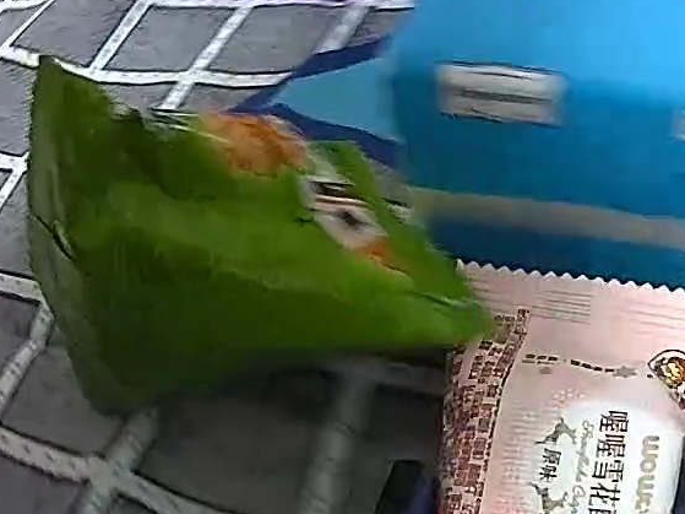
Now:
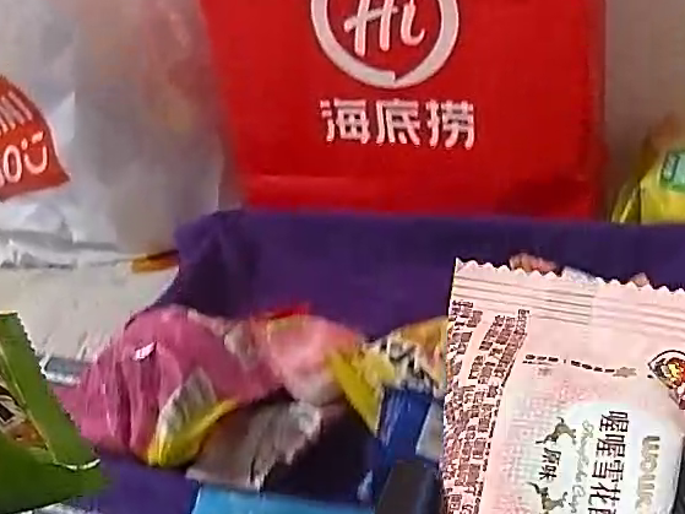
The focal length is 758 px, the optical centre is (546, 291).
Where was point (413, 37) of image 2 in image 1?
out of view
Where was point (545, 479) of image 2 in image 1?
moved
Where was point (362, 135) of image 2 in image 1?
out of view
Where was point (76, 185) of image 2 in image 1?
out of view
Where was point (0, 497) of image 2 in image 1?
moved
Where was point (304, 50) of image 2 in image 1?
out of view
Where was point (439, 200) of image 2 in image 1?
out of view
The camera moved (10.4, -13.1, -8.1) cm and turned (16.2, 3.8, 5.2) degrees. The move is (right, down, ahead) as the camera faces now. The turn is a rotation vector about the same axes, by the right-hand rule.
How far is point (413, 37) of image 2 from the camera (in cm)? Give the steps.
Match in image 1: out of view, so can't triangulate
Estimated depth ≈ 38.5 cm
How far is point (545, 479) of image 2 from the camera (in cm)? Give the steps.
Match in image 1: it moved, so can't triangulate
Estimated depth ≈ 11.0 cm
